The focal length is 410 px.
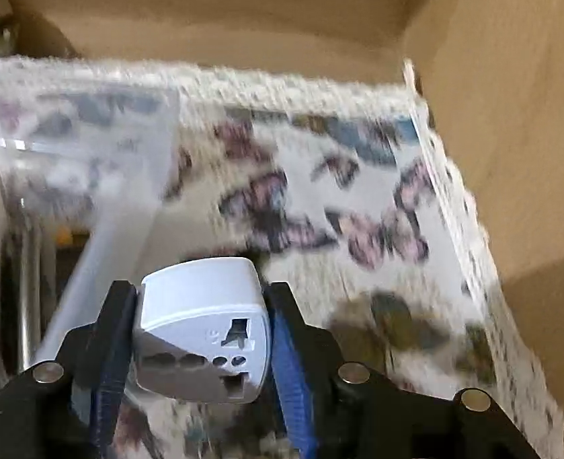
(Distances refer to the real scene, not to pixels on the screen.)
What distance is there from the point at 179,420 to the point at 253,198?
16.2 cm

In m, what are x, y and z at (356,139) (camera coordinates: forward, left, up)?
(0.355, -0.067, 0.077)

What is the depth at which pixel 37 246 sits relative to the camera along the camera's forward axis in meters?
0.219

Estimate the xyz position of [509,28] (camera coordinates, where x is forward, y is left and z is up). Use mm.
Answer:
(218, -156, 122)

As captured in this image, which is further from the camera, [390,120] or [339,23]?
[339,23]

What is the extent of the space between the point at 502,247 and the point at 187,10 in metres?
0.362

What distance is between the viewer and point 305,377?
0.083m

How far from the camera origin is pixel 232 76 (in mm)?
357

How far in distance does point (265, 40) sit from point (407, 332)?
32.5 cm

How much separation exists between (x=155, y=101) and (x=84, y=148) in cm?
8.1

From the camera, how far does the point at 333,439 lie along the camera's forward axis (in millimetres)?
70

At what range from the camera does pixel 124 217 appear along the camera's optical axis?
0.262 metres

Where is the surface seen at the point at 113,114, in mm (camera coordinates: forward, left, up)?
(325, 142, 99)

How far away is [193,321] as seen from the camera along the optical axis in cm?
9.6

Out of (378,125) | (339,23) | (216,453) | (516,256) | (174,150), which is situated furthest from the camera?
(339,23)

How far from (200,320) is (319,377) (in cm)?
3.2

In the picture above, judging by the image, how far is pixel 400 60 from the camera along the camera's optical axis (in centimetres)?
40.2

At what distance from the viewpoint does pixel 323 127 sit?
1.183ft

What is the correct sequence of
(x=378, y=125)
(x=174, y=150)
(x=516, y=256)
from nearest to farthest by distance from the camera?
(x=516, y=256) → (x=174, y=150) → (x=378, y=125)

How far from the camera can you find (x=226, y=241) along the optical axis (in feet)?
0.872

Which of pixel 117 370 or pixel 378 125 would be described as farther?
pixel 378 125

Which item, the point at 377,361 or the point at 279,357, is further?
the point at 377,361
